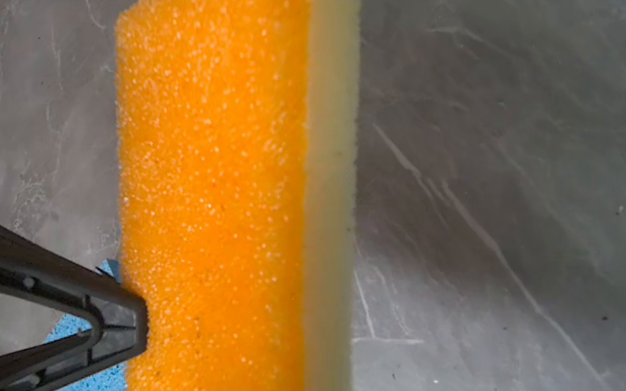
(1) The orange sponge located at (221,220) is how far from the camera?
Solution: 11.4cm from the camera.
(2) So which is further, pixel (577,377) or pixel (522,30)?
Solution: Pixel (522,30) is more distant.
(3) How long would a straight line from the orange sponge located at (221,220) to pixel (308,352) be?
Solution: Just about 3.4cm.
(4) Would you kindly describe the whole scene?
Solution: A large orange sponge with a pale layer on its right side fills the middle of the view, above a grey surface with light, marble-like veins. A black gripper finger reaches in from the lower left to the sponge's edge. Part of a speckled blue object, possibly another sponge, shows behind the gripper.
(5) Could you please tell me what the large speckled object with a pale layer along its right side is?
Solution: It looks like an orange sponge with a pale yellowish layer.
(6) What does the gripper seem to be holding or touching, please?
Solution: The tip of the black gripper appears to be touching the left edge of the orange sponge.
